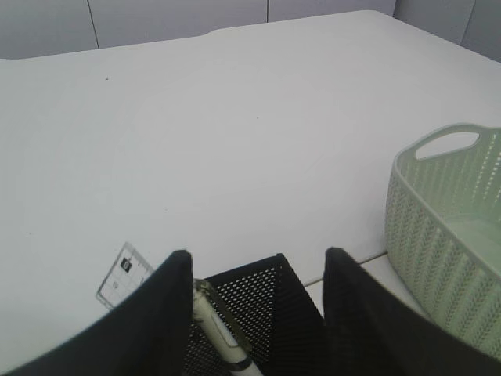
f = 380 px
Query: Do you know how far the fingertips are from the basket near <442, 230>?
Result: 16.4 cm
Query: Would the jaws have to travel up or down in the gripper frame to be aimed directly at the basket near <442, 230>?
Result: down
